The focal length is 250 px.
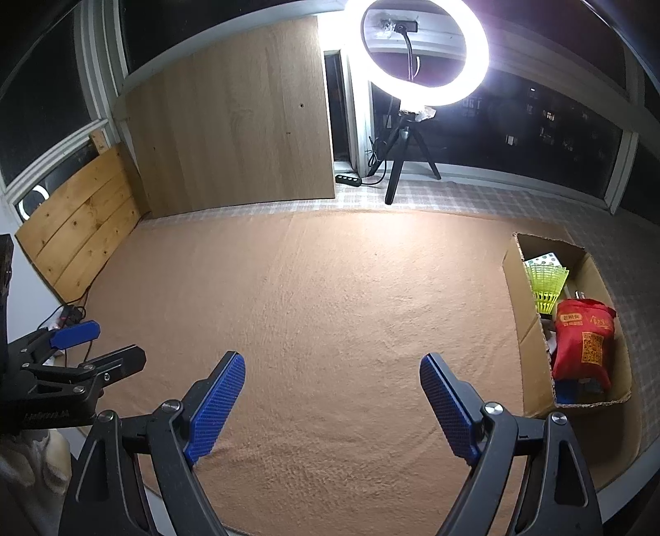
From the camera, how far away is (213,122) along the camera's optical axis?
46.3cm

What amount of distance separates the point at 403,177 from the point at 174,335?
0.62m

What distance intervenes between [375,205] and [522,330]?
1.241ft

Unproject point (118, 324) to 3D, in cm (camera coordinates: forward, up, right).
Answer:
(38.0, -7.7, -43.2)

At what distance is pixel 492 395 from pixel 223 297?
0.41m

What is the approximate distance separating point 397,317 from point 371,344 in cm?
5.4

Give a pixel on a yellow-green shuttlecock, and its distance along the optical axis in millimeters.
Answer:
(547, 285), 259 millimeters

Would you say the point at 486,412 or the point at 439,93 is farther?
the point at 439,93

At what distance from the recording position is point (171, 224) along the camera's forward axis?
23.57 inches

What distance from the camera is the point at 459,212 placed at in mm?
480

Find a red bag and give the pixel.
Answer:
[584,342]

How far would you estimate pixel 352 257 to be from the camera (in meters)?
0.42

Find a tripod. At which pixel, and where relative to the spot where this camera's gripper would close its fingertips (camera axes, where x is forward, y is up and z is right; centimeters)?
(404, 141), offset (33.9, 34.7, 15.5)

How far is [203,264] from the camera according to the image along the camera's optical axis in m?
0.46

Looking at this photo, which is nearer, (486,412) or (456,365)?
(486,412)

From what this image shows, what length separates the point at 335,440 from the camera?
9.38 inches

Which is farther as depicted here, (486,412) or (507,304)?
(507,304)

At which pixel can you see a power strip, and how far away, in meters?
(349, 179), 0.598 meters

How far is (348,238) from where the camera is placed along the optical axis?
1.481ft

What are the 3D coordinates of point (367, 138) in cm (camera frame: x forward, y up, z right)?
(53.7, 35.5, 8.7)

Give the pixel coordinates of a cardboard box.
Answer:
(516,276)

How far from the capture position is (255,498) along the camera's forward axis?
197 millimetres

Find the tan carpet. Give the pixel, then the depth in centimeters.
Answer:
(330,297), 36.8 centimeters
